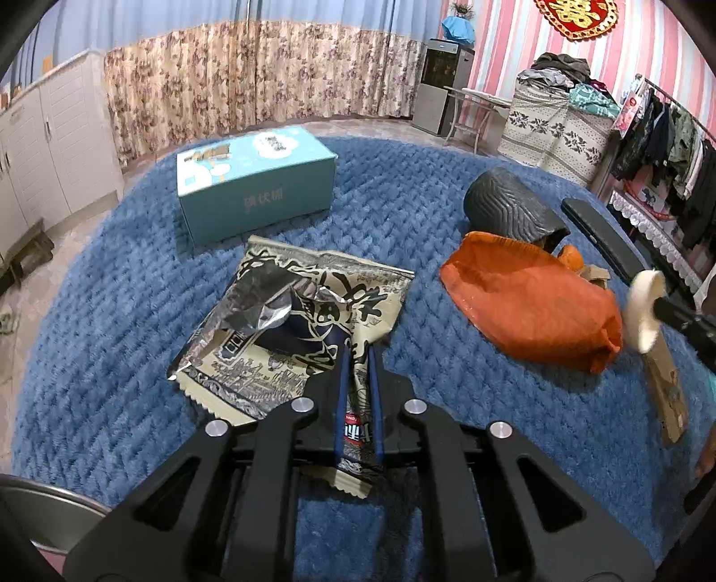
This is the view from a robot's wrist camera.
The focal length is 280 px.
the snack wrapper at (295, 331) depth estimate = 4.3 inches
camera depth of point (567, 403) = 4.6 inches
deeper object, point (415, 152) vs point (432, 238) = Point (415, 152)
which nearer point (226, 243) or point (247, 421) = Point (247, 421)
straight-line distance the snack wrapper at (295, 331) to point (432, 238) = 5.3 inches
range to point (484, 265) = 6.2 inches
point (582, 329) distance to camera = 4.5 inches
